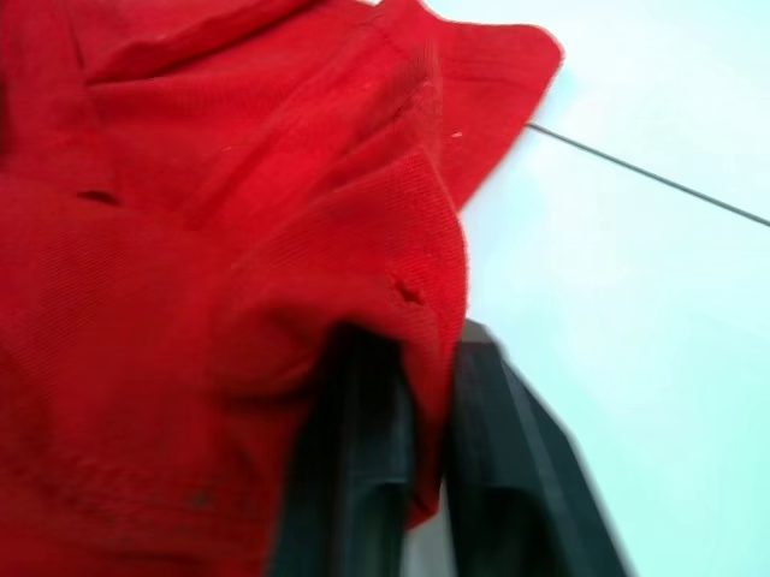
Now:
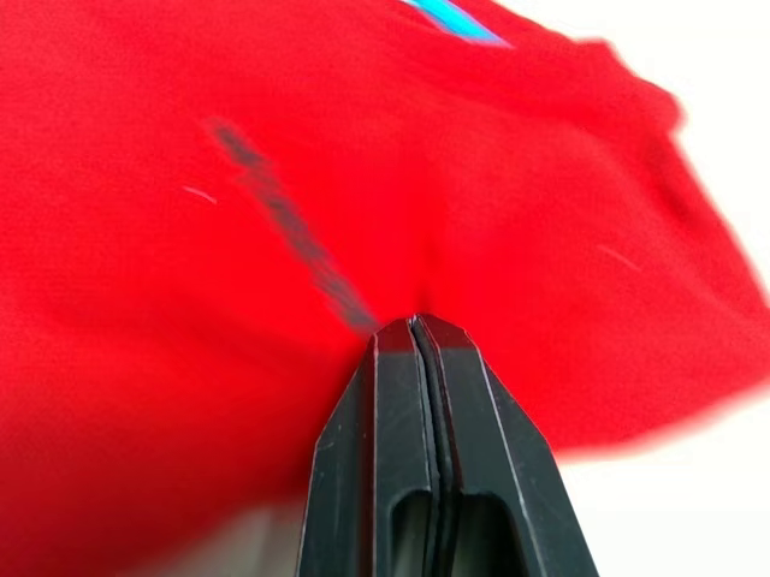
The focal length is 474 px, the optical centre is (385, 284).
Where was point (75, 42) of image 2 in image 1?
out of view
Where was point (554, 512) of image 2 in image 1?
on the gripper
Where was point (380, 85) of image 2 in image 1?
out of view
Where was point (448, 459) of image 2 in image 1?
on the gripper
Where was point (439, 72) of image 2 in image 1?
out of view
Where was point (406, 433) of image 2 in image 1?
moved
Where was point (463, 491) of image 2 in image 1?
on the gripper
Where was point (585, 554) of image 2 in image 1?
on the gripper
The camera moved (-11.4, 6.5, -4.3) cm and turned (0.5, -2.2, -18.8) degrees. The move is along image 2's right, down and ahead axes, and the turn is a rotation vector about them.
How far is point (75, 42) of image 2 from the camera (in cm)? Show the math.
Same point in image 1: out of view, so can't triangulate
Depth by eye ≈ 10.7 cm
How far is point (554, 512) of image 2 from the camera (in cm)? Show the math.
Same point in image 1: it moves with the camera, so can't triangulate
Depth by eye ≈ 5.4 cm
